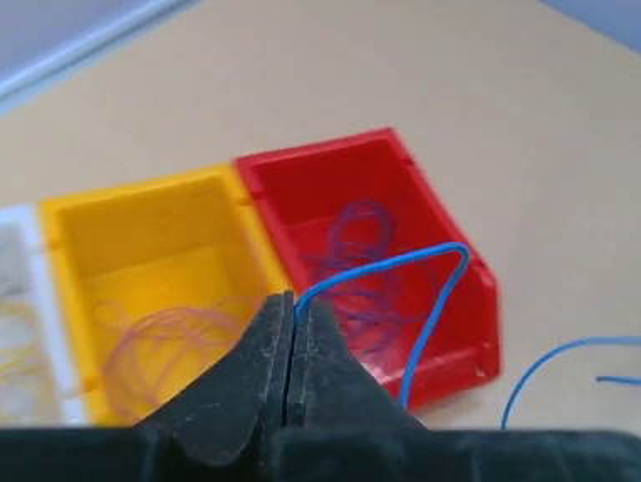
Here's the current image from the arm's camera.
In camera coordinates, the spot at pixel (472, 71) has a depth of 65.5 centimeters.
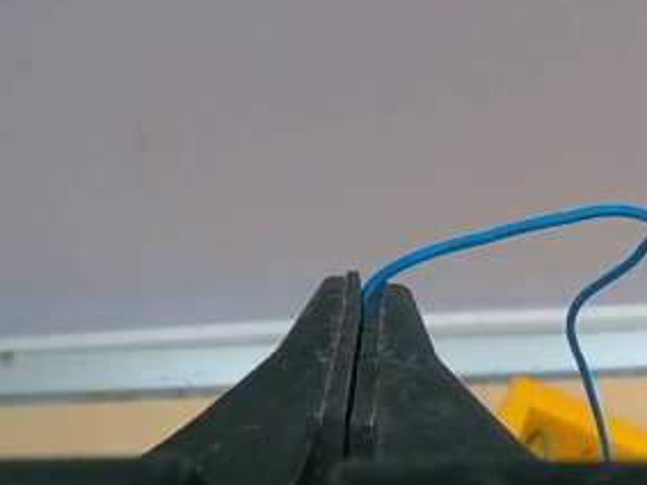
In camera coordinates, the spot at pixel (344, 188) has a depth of 34.6 centimeters.
